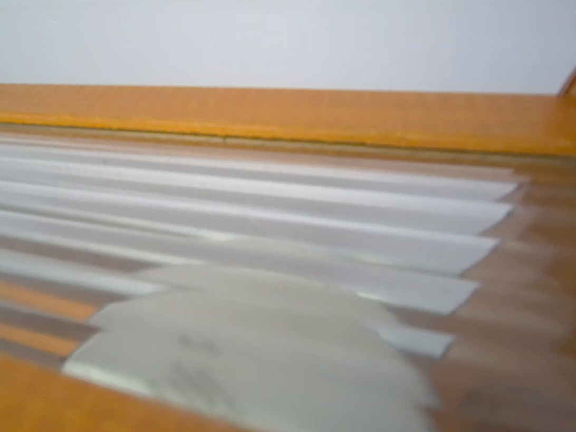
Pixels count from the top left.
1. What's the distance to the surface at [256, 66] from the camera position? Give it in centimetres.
31 cm
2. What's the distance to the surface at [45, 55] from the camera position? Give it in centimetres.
33 cm
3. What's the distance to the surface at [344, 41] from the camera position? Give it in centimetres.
30 cm
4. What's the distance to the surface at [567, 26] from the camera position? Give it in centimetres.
28 cm
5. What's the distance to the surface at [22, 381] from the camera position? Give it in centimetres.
6 cm
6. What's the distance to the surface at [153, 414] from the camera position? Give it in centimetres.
6 cm
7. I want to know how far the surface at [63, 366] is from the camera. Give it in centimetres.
7 cm
